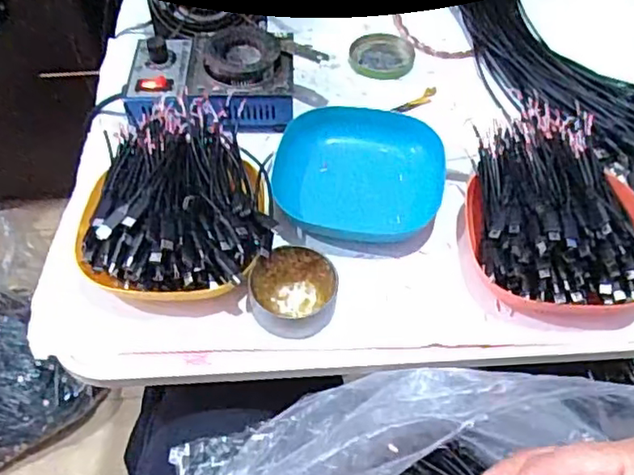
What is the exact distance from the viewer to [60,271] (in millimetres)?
468

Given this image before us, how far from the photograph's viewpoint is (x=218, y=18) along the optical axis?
636 mm

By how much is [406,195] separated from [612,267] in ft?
0.547

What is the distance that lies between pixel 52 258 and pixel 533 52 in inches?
19.31

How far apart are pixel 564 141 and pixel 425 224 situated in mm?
128

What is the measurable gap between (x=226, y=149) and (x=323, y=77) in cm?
17.4

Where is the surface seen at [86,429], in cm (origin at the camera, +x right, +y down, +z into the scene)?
(-33.5, 27.9, 89.6)

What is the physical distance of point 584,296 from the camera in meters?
0.426

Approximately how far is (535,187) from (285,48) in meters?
0.266

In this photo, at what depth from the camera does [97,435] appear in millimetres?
889

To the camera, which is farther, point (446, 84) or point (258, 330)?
point (446, 84)

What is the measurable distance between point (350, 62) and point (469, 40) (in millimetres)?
130

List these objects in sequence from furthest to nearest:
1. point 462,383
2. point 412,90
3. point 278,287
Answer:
point 412,90 > point 278,287 > point 462,383

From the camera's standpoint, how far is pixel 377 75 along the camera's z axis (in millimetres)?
624

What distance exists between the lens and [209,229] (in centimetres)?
43.4

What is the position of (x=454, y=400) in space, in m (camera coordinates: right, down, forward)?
(0.070, 0.082, 0.311)

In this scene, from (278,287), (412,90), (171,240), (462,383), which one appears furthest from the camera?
(412,90)

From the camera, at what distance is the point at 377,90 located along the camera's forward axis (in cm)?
60.9

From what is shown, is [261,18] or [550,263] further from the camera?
[261,18]

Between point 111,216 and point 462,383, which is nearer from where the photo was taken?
point 462,383

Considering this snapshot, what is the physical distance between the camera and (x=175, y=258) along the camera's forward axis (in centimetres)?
41.2

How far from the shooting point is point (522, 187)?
0.451 metres

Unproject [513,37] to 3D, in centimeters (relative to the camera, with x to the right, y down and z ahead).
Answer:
(20.2, -20.6, 63.6)
